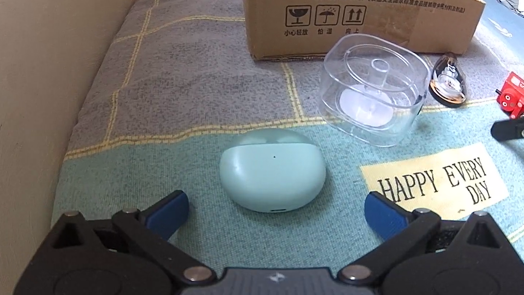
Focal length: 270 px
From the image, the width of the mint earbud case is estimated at 6.0 cm.
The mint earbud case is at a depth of 14.1 cm.
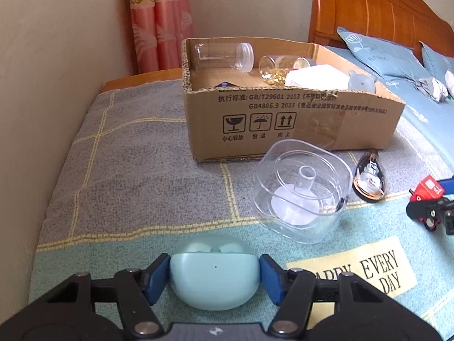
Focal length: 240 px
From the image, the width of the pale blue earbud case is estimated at 5.4 cm.
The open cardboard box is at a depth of 20.4 cm.
